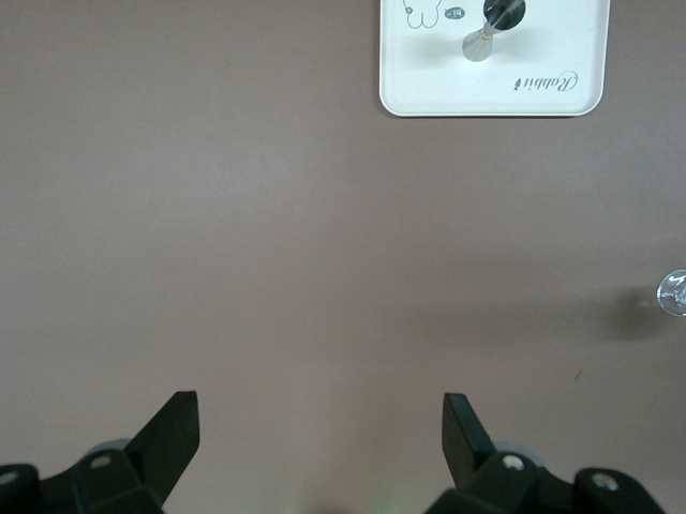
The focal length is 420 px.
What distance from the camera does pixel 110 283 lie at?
2.102ft

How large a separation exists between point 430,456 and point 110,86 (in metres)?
0.74

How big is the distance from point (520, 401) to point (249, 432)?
0.43 m

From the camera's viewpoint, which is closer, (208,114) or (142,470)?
(142,470)

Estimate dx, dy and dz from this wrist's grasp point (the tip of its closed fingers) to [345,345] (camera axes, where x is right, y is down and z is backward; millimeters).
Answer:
(9, 67, -476)

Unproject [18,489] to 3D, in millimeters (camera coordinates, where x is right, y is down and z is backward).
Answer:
(-74, 52, -94)

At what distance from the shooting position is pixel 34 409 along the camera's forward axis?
674 mm

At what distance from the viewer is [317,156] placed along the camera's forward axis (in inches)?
23.79

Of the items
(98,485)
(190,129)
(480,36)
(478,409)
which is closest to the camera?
(98,485)

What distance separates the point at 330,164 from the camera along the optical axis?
60.5 cm

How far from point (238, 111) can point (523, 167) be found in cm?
41.9

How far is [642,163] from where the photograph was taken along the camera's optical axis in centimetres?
58.7

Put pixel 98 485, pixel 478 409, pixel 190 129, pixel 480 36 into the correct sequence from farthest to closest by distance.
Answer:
1. pixel 478 409
2. pixel 190 129
3. pixel 480 36
4. pixel 98 485

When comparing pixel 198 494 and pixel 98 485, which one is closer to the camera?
pixel 98 485

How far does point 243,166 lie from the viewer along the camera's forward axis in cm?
61.0

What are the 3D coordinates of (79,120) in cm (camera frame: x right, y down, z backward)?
(-39.5, -20.9, -61.0)

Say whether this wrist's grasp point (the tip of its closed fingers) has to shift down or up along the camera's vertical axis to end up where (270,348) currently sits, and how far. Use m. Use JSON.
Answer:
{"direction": "down", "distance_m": 0.073}

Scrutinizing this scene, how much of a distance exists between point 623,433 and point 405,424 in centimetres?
33.8

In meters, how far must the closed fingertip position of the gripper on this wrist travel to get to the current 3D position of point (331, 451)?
0.56

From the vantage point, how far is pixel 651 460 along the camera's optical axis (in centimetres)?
64.4

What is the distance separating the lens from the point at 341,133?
598mm

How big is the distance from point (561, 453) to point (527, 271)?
298mm

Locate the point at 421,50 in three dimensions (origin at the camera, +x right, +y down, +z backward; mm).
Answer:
(105, -295, -578)

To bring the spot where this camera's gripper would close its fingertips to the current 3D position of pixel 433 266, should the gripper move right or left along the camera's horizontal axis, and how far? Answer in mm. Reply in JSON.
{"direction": "right", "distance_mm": 140}

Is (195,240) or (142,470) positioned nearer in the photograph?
(142,470)

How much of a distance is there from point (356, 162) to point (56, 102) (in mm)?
452

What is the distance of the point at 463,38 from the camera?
574 mm
